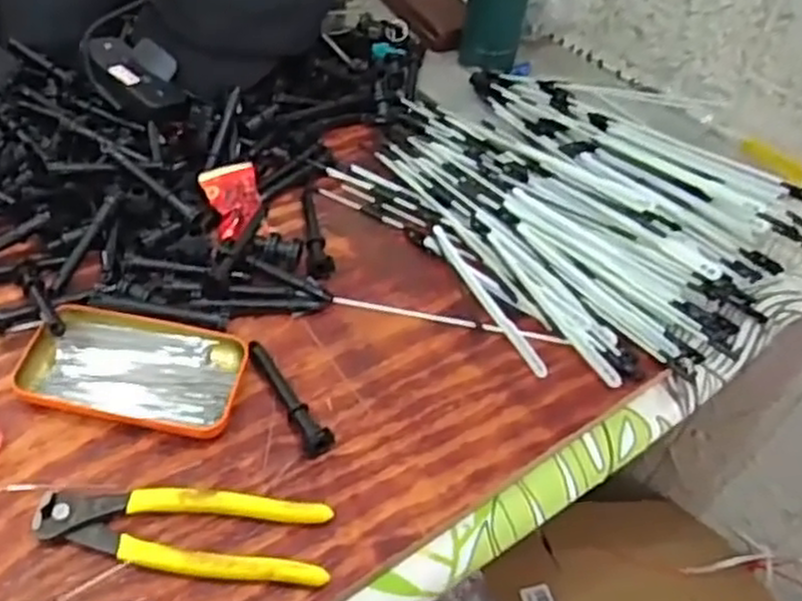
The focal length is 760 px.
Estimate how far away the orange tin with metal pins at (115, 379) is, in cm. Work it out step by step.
Edges: (27, 346), (237, 391)
Real size across the line of sight ≈ 14.3 cm
Size in the image = √((237 − 27)² + (391 − 346)²) = 215 px
Depth = focal length × real size ÷ size in the image = 760 × 14.3 ÷ 215 = 50.5 cm
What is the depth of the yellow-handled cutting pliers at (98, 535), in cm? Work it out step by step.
Edges: (43, 497), (332, 519)
Real size across the line of sight ≈ 16.4 cm
Size in the image = √((332 − 43)² + (519 − 497)²) = 290 px
Depth = focal length × real size ÷ size in the image = 760 × 16.4 ÷ 290 = 43.0 cm
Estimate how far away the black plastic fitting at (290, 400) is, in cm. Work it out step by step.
Edges: (258, 341), (324, 453)
Real size across the line of sight ≈ 8.5 cm
Size in the image = √((324 − 258)² + (453 − 341)²) = 130 px
Depth = focal length × real size ÷ size in the image = 760 × 8.5 ÷ 130 = 49.7 cm
